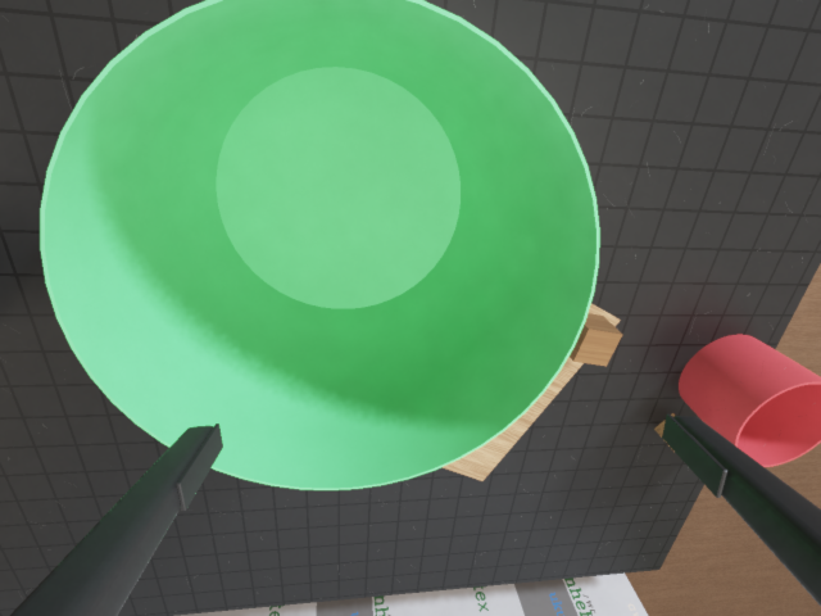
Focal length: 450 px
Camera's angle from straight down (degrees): 29 degrees
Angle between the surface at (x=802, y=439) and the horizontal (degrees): 89 degrees
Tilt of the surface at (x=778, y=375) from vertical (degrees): 1 degree
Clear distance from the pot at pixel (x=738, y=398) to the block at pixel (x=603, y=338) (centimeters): 12.1 centimeters
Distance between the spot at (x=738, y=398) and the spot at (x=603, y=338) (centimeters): 14.4 centimeters
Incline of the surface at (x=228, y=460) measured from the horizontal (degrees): 90 degrees
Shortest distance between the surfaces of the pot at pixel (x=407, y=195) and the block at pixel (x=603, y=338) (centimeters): 12.8 centimeters
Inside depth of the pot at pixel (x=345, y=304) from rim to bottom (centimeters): 17.0 centimeters
